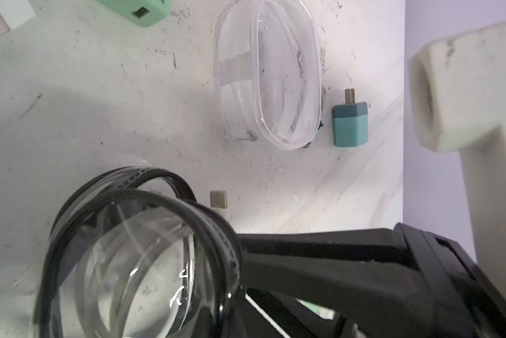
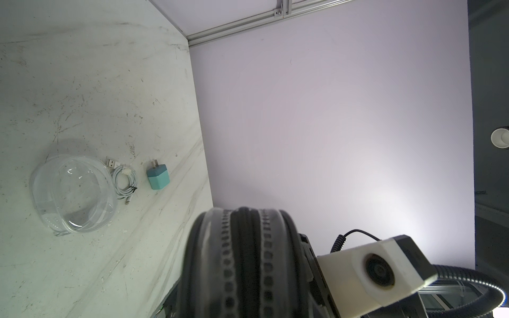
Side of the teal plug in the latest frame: left.
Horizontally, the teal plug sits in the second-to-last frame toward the right.
